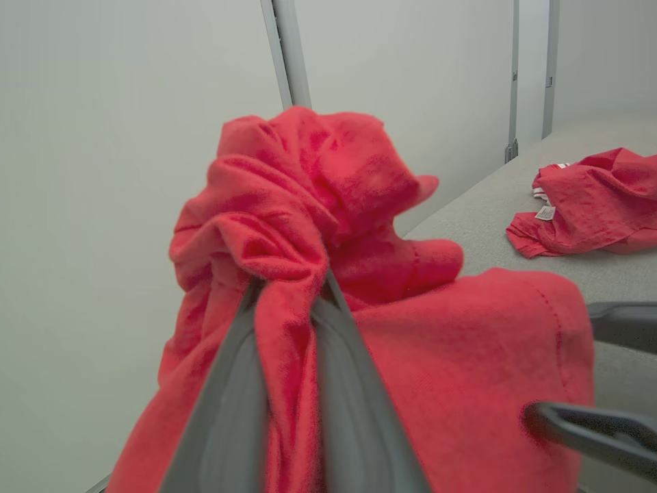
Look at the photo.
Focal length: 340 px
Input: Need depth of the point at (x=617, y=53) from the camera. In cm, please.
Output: approx. 107 centimeters
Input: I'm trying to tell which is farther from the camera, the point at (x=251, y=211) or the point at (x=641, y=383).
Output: the point at (x=641, y=383)
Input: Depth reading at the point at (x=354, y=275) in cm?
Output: approx. 10 centimeters
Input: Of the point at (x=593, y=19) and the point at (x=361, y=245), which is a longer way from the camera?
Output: the point at (x=593, y=19)
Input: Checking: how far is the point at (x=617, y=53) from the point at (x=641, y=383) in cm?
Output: approx. 122 centimeters
